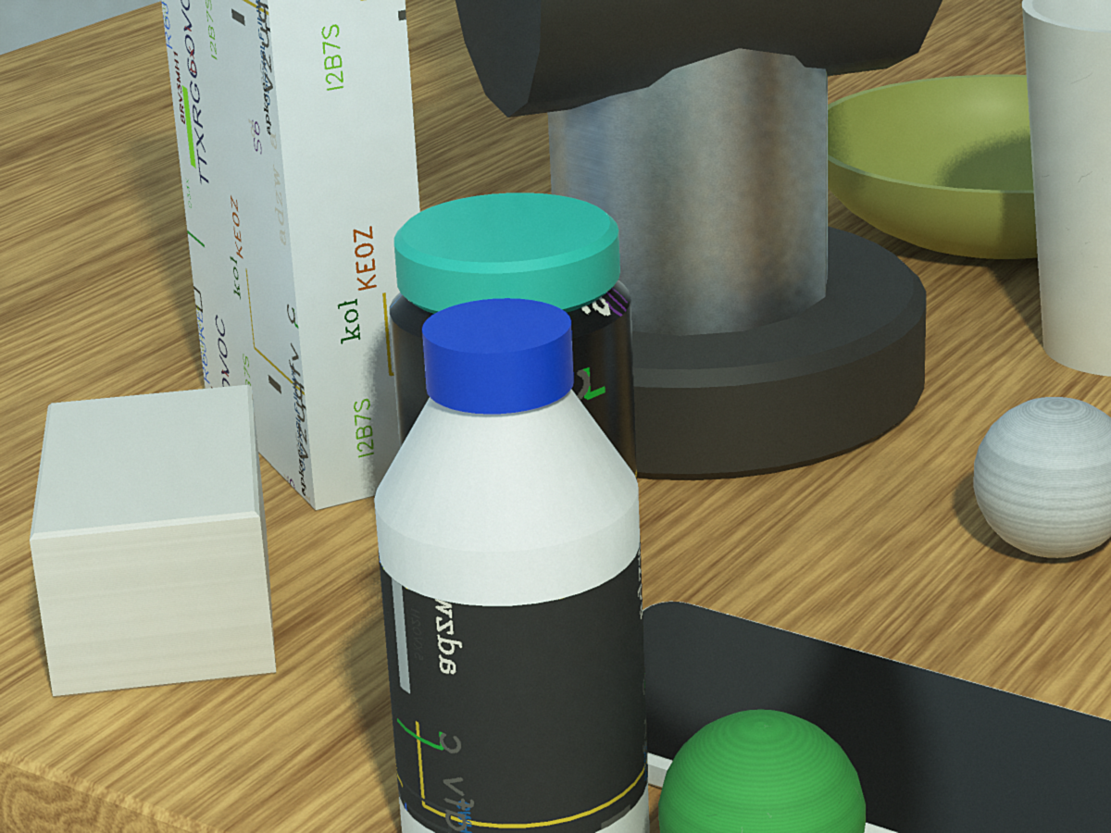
<question>In this picture, how far from the camera is the bottle near 512,590?
1) 47.3 centimetres 2) 22.7 centimetres</question>
<answer>1)</answer>
<question>Which one's nearer, the block near 152,542 or the bowl near 939,151?
1) the block 2) the bowl</question>
<answer>1)</answer>
<question>What distance separates the spot at pixel 710,20 from the camera?
1) 65.4 centimetres 2) 114.4 centimetres 3) 200.2 centimetres 4) 37.4 centimetres</question>
<answer>1)</answer>
<question>Can you see whether the ball near 1047,477 or the spot at pixel 1018,16 is farther from the camera?
1) the ball near 1047,477 2) the spot at pixel 1018,16</question>
<answer>2)</answer>
